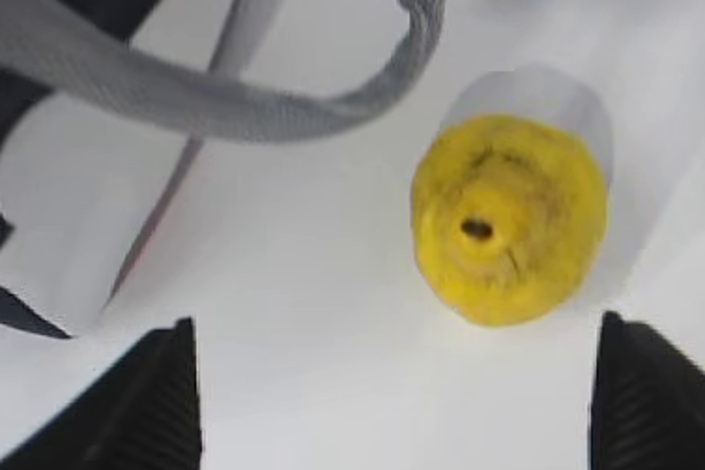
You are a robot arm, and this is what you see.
If the hand keeps moving straight where it points, how far until the fingertips are level with the pear?

163 mm or so.

Left of the end effector or right of it, where's the pear?

right

